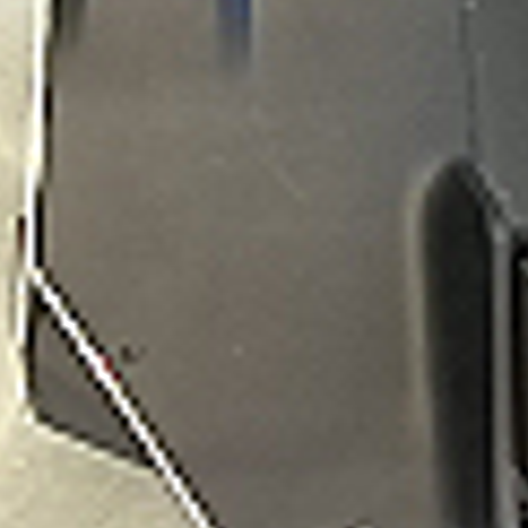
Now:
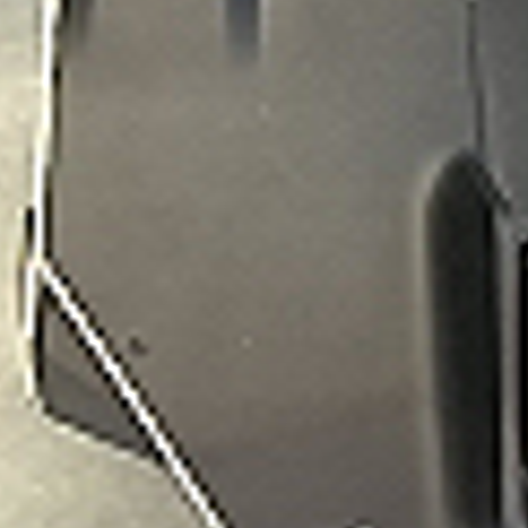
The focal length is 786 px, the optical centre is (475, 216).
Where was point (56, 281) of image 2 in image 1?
[47, 289]
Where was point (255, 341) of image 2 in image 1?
[248, 349]
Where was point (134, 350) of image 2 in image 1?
[124, 358]
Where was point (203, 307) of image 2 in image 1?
[195, 314]
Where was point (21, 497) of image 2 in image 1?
[15, 506]
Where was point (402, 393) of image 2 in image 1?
[396, 400]
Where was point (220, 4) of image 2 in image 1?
[212, 11]
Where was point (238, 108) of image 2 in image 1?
[230, 115]
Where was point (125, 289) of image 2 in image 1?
[117, 297]
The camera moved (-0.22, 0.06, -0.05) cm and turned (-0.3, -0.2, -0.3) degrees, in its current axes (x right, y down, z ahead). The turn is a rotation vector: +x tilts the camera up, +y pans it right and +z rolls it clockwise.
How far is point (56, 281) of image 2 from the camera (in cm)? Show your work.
In image 1: (47, 289)
Lens distortion: small
With the camera's turn undone = (47, 289) rotated by (0.3, 0.2, 0.3) degrees = (50, 282)
Disparity in x = 50 - 56 = -6 px, too small to triangulate
Depth by eye ≈ 37.9 cm
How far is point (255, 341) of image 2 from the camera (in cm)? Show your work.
In image 1: (248, 349)
Lens distortion: small
With the camera's turn undone = (248, 349) rotated by (0.3, 0.2, 0.3) degrees = (250, 343)
Disparity in x = 250 - 255 = -5 px, too small to triangulate
Depth by eye ≈ 39.6 cm
